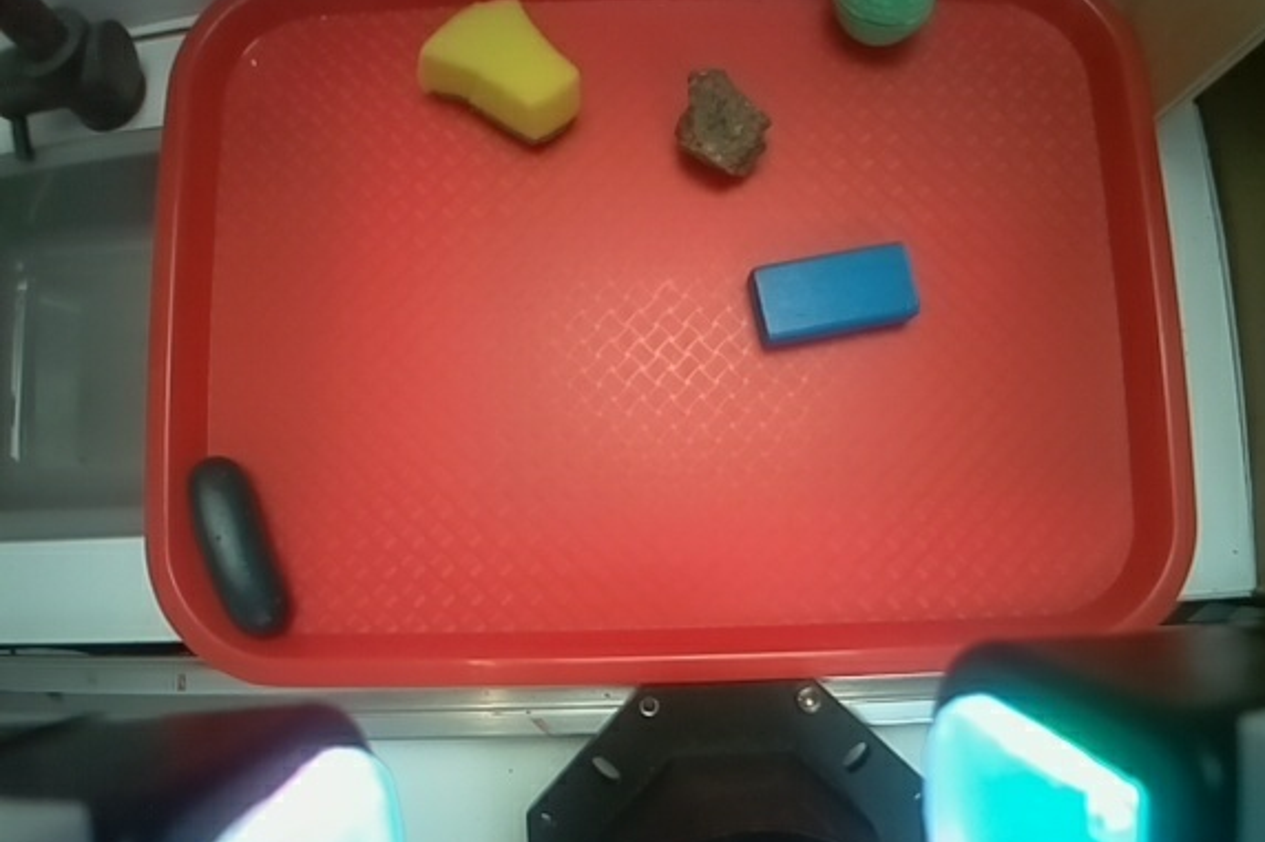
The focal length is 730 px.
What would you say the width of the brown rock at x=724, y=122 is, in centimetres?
approx. 3.4 cm

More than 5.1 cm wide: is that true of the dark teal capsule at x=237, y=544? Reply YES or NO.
NO

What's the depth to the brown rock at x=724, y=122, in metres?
approx. 0.281 m

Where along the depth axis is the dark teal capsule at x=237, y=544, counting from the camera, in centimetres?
approx. 26.8 cm

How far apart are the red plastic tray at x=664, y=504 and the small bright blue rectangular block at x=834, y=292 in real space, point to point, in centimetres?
approx. 10.6 cm

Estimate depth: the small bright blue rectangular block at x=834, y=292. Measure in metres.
approx. 0.282 m

